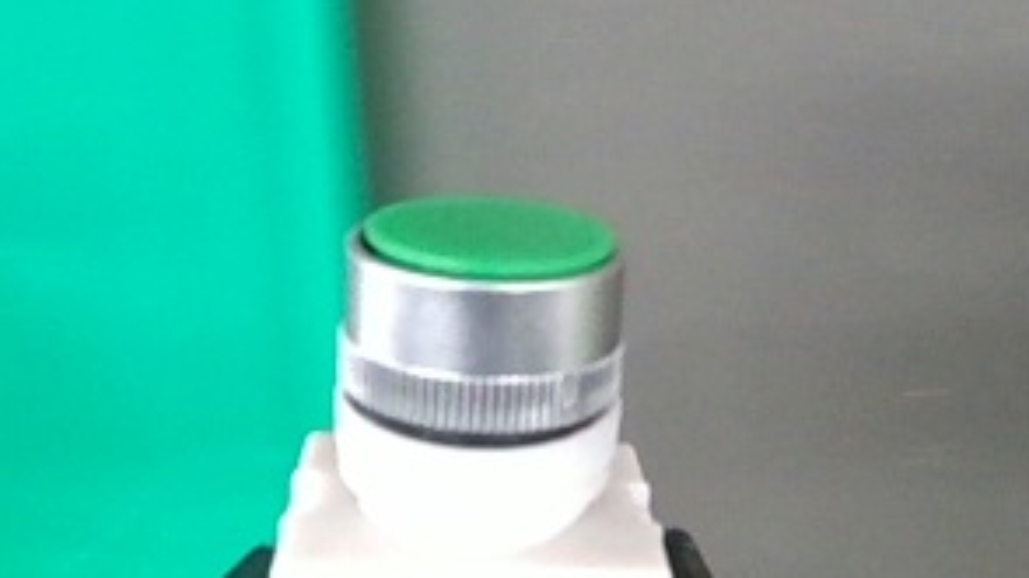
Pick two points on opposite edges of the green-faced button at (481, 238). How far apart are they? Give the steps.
True size ≈ 2.4 cm
Endpoints: (365, 238), (614, 238)
Size in pixels = 614 - 365 = 249 px
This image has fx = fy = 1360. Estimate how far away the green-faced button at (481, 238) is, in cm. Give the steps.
Depth = focal length × true size / size in pixels = 1360 × 2.4 / 249 = 13.1 cm
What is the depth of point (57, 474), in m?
0.441
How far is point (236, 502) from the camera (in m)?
0.431
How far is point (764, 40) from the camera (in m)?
0.368
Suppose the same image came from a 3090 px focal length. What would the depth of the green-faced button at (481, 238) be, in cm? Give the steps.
Depth = focal length × true size / size in pixels = 3090 × 2.4 / 249 = 29.8 cm
